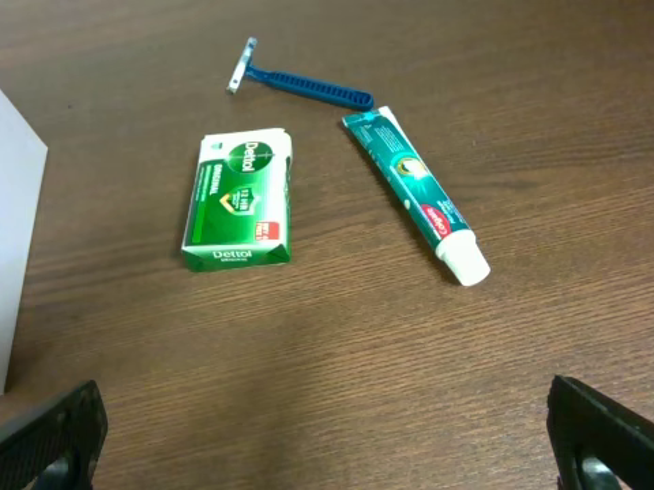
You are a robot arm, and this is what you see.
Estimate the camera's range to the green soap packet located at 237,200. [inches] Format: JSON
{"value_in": 9.7}
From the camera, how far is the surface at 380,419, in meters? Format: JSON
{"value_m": 0.203}
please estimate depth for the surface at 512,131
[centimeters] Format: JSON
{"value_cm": 29.9}
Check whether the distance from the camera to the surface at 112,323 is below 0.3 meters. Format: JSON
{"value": true}
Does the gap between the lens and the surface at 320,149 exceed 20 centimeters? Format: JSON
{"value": true}
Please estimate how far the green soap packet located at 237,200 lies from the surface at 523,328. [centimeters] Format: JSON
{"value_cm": 16.4}
